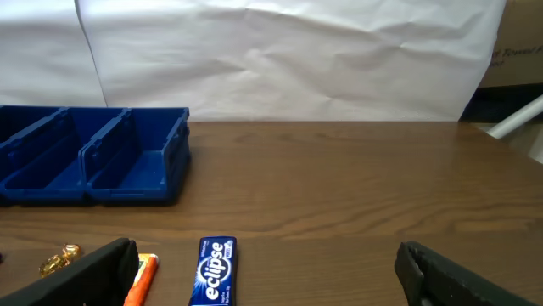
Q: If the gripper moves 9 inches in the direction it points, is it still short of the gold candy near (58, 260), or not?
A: no
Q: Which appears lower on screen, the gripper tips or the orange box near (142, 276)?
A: In the 2D image, the orange box near (142, 276) appears lower than the gripper tips.
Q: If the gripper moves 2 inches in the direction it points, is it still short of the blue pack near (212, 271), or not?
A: yes
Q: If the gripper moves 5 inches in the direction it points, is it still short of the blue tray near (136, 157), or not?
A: yes
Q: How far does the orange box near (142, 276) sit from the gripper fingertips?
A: 4.4 centimeters, roughly.
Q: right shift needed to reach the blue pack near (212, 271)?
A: no
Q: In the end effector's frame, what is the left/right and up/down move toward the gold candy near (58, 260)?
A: Move the gripper 21.4 centimeters left and 14.9 centimeters down.
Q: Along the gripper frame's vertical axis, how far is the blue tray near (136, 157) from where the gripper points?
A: The TCP, moving up or down in the end effector's frame to center on the blue tray near (136, 157), needs to go 14.5 centimeters down.
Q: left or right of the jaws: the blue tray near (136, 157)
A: Confirmed: left.
